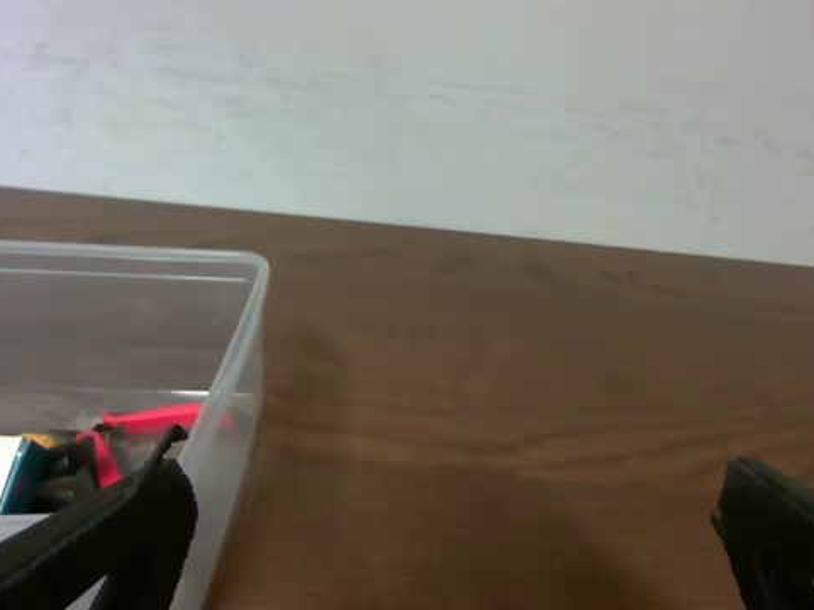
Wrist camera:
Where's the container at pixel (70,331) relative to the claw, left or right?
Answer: left
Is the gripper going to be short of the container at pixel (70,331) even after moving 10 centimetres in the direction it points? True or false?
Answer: true
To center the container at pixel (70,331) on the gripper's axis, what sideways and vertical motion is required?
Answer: 23.7 centimetres left, 8.5 centimetres down
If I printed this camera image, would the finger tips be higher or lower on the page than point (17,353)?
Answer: lower
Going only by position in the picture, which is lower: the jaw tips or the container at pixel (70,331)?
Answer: the jaw tips
